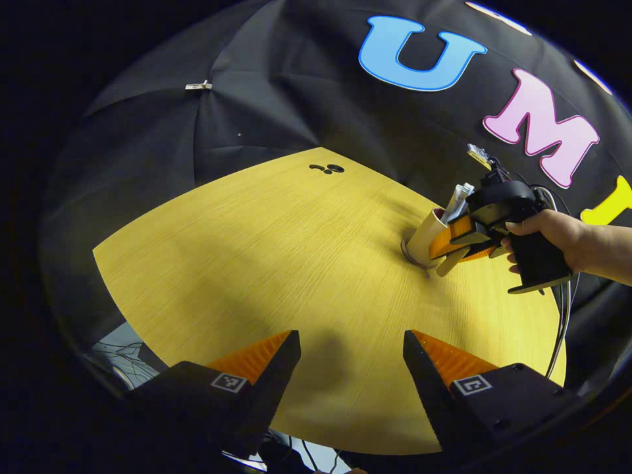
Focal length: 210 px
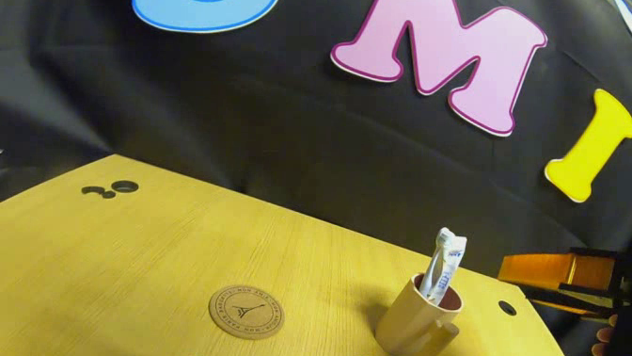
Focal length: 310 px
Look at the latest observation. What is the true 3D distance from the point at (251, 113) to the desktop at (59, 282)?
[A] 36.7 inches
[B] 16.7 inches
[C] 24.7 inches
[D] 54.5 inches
B
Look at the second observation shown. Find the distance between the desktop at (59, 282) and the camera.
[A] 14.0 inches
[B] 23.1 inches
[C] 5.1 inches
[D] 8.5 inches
D
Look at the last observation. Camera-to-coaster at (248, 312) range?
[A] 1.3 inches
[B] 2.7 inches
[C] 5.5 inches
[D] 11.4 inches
D
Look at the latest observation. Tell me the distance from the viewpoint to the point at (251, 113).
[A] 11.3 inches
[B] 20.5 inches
B
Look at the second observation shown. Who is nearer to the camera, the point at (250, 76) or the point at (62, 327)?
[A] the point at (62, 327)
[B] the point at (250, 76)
A
